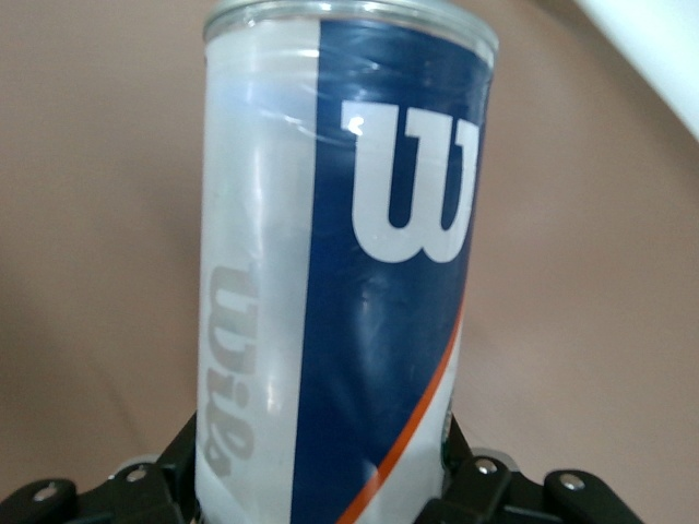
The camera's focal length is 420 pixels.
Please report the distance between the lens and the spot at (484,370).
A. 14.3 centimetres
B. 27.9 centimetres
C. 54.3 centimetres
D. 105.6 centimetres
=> B.
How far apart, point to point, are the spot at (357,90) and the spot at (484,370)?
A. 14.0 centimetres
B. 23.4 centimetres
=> B.
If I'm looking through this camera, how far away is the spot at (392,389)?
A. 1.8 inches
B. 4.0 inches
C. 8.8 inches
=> B.
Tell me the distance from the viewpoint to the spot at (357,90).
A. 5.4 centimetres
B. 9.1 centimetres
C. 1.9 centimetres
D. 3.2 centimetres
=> B.
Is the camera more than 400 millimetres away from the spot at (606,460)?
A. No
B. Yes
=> A.
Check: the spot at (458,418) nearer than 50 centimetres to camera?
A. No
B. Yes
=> B.
